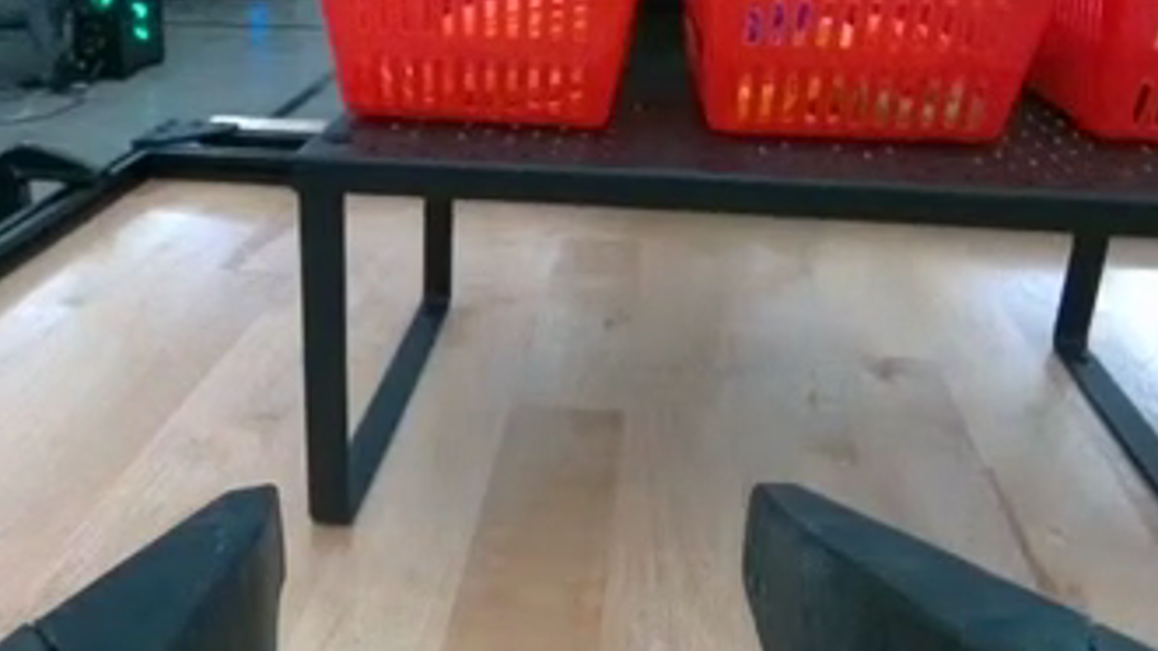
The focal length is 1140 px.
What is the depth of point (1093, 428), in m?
0.464
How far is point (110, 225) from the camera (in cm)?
70.5
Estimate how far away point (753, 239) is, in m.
0.668
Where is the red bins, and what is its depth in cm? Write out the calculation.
Pixel: (869, 26)
Opposite edges: (690, 31), (1040, 31)
Span in pixels = 1040 - 690 = 350 px
Actual span ≈ 10.2 cm
Distance from the camera = focal length · actual span / span in pixels = 1140 · 10.2 / 350 = 33.2 cm
